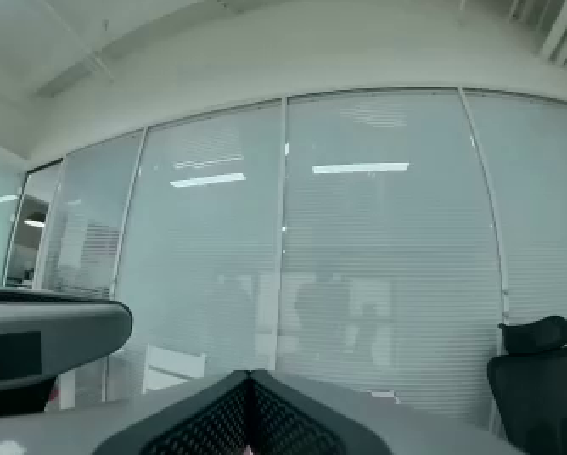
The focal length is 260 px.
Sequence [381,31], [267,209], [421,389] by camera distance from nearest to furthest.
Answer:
[421,389], [267,209], [381,31]

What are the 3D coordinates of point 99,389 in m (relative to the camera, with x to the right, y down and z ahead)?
(-1.108, 0.978, 1.142)

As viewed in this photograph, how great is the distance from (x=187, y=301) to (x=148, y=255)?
0.38 meters

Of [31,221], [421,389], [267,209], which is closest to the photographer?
[421,389]

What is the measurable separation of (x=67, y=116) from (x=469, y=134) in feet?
11.10

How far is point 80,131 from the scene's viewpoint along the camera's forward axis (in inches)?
73.89

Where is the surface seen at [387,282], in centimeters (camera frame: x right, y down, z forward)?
(46.1, 23.6, 107.8)

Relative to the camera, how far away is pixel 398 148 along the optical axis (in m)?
1.24

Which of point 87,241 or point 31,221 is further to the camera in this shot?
point 31,221

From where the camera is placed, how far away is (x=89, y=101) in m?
2.00

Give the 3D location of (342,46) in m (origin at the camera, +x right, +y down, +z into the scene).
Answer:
(0.398, -1.181, 1.500)

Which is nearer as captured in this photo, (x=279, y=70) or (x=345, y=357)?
(x=345, y=357)

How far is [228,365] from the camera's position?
1096 mm

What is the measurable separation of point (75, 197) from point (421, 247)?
2.34 metres

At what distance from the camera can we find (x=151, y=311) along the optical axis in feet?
4.10

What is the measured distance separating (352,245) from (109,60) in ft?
9.74

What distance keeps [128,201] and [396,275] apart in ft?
5.28

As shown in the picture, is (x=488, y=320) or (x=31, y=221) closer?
(x=488, y=320)

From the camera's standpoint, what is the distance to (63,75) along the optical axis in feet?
6.84

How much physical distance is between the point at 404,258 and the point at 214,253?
0.91m

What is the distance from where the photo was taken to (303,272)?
1.17 metres

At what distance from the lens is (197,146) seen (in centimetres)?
150.0

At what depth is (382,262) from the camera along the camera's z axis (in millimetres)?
1107
